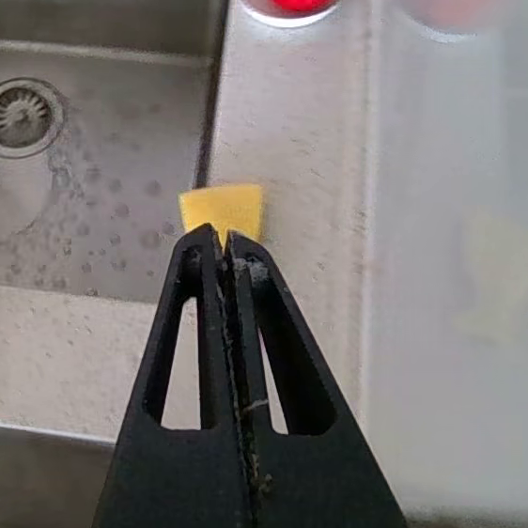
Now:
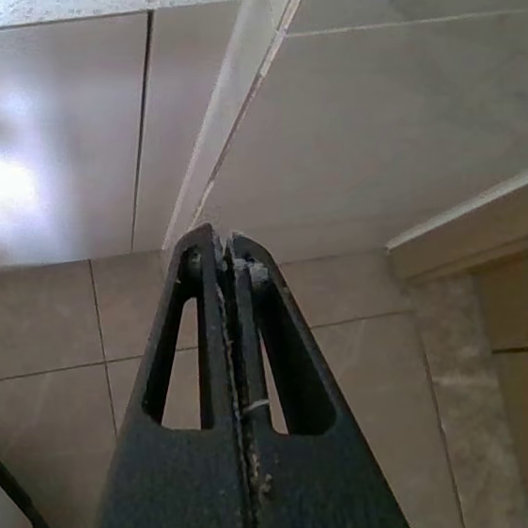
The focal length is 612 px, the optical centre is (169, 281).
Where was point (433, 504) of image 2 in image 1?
out of view
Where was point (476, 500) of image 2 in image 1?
out of view
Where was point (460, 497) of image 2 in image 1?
out of view
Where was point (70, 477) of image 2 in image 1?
out of view
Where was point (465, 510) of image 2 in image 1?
out of view
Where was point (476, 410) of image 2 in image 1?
out of view
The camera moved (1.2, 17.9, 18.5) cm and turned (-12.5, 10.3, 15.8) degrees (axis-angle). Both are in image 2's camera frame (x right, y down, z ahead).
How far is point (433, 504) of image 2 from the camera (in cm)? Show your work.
Same point in image 1: out of view, so can't triangulate
Estimated depth: about 113.8 cm
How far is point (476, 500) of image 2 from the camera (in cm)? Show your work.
Same point in image 1: out of view, so can't triangulate
Estimated depth: about 114.0 cm
